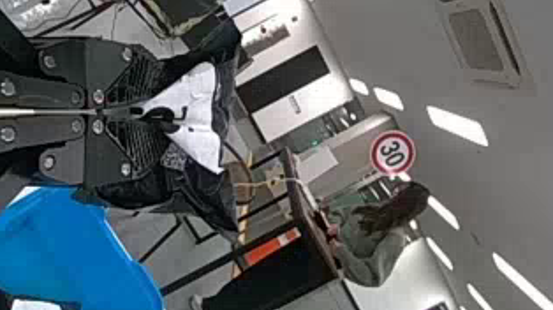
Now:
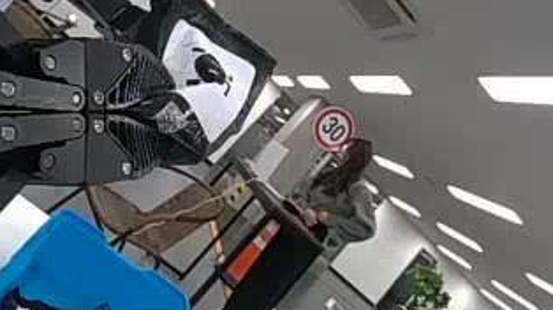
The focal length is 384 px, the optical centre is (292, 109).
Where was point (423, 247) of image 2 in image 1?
[444, 301]
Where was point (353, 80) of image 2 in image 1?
[430, 110]
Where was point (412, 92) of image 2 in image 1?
[489, 144]
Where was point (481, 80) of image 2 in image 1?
out of view
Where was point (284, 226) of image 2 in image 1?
[306, 239]
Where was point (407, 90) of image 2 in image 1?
[484, 140]
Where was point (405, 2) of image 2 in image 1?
[515, 50]
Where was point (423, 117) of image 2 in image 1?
[492, 173]
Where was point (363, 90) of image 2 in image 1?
[437, 125]
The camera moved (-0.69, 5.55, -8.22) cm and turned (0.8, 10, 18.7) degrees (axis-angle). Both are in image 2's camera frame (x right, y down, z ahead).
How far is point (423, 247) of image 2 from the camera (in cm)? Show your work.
Same point in image 1: (444, 301)
Lens distortion: small
With the camera's turn undone = (444, 301) rotated by (-0.8, -10, -18.7) degrees = (423, 250)
Parallax in y = 250 - 247 = 3 px, too small to triangulate
Estimated depth ≈ 777.8 cm
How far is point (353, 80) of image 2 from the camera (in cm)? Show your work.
Same point in image 1: (430, 110)
Lens distortion: small
With the camera's turn undone = (430, 110) rotated by (-0.8, -10, -18.7) degrees = (353, 83)
Parallax in y = 83 - 80 = 3 px, too small to triangulate
Estimated depth ≈ 491.7 cm
